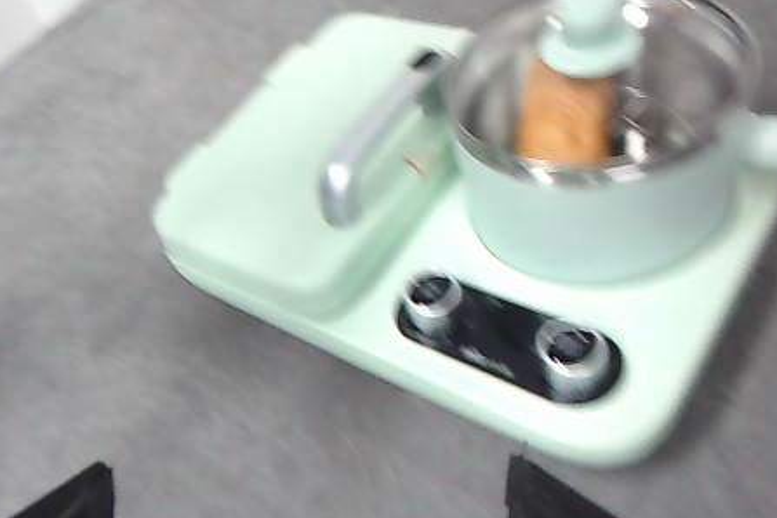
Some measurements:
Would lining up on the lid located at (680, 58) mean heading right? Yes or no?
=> Yes
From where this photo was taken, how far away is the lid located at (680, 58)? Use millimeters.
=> 434 mm
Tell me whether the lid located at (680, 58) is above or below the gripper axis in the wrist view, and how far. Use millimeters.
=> 38 mm up
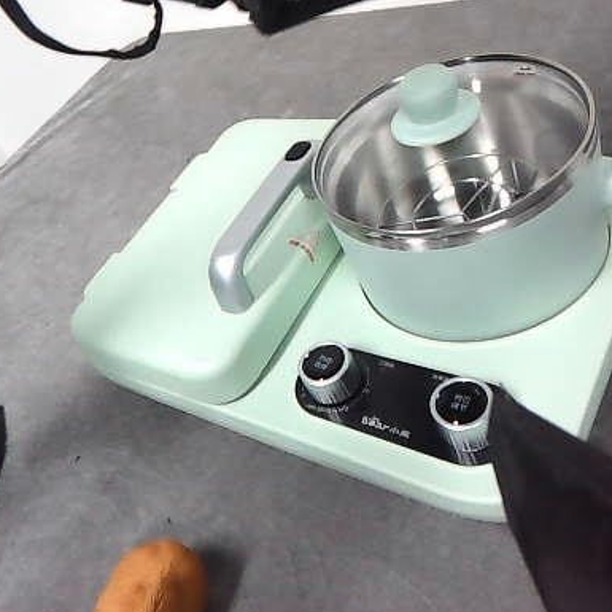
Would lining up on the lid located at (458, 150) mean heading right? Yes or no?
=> Yes
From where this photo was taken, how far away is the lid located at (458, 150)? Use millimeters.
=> 410 mm
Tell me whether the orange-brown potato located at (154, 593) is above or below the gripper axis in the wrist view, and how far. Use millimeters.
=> 245 mm down
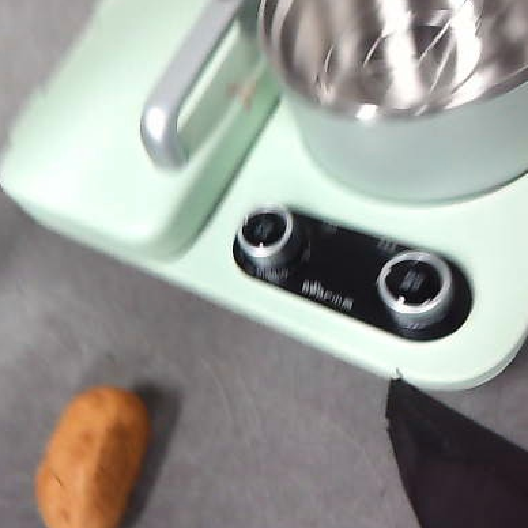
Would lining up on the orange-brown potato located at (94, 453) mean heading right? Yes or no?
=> No
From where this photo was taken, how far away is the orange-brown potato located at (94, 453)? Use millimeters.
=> 357 mm
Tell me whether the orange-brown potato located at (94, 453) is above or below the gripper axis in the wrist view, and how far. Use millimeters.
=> 165 mm down
